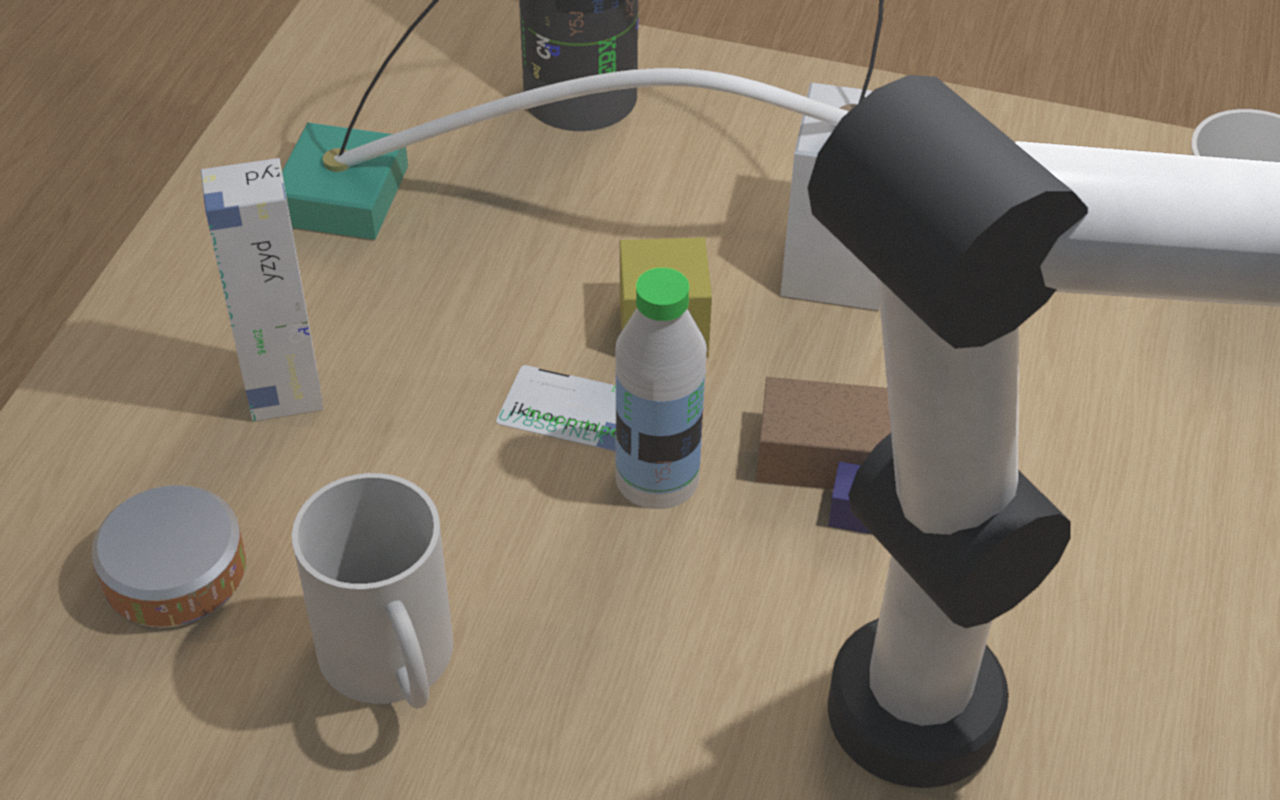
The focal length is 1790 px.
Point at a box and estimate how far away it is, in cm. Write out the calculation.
Position in the image: (262, 287)
Endpoints: (224, 296), (301, 282)
Size in the image = sqrt((301 - 224)^2 + (296 - 282)^2) = 78 px
True size: about 4.6 cm
Distance from the camera = focal length * true size / size in the image = 1790 * 4.6 / 78 = 105.6 cm
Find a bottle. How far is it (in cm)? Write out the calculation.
Position in the image: (659, 394)
Endpoints: (615, 387), (703, 387)
Size in the image = 703 - 615 = 88 px
True size: about 5.1 cm
Distance from the camera = focal length * true size / size in the image = 1790 * 5.1 / 88 = 103.7 cm
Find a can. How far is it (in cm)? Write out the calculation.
Position in the image: (169, 555)
Endpoints: (99, 579), (240, 532)
Size in the image = sqrt((240 - 99)^2 + (579 - 532)^2) = 149 px
True size: about 8.3 cm
Distance from the camera = focal length * true size / size in the image = 1790 * 8.3 / 149 = 99.7 cm
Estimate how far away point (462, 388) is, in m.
1.173
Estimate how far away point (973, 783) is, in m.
0.979
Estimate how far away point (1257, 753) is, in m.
0.994
